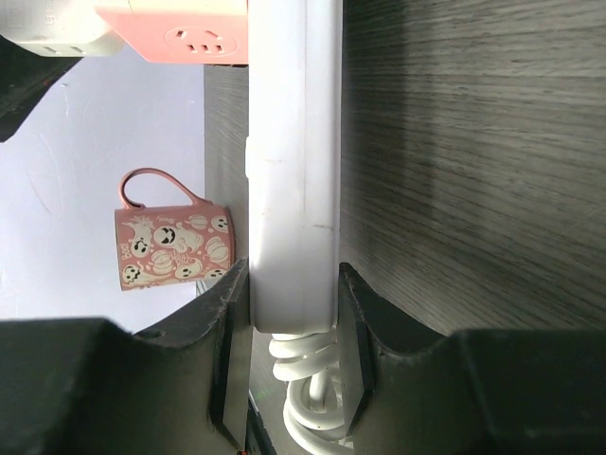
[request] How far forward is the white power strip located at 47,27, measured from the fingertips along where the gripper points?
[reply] Approximately 8.4 centimetres.
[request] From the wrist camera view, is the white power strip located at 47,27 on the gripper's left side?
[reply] yes
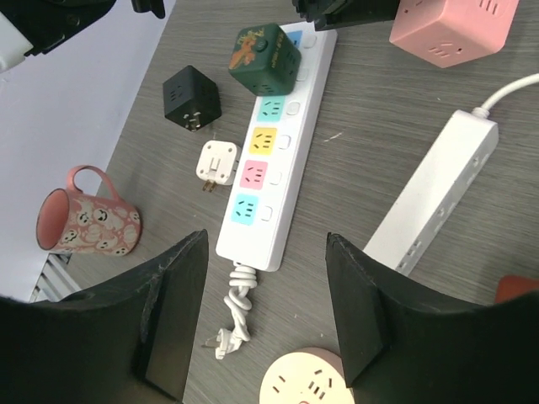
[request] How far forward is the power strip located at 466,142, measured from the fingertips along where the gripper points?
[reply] Approximately 11.7 centimetres.
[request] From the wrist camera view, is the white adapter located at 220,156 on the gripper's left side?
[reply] yes
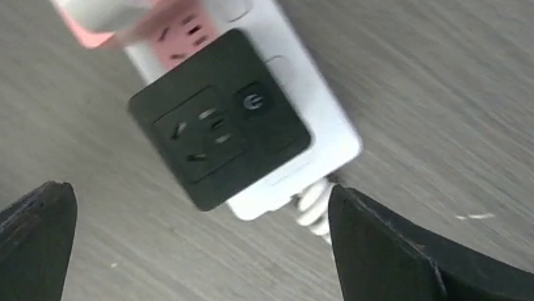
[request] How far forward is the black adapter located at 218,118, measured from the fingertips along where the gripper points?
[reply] Approximately 6.1 centimetres.
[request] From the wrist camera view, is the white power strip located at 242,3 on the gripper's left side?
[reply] no
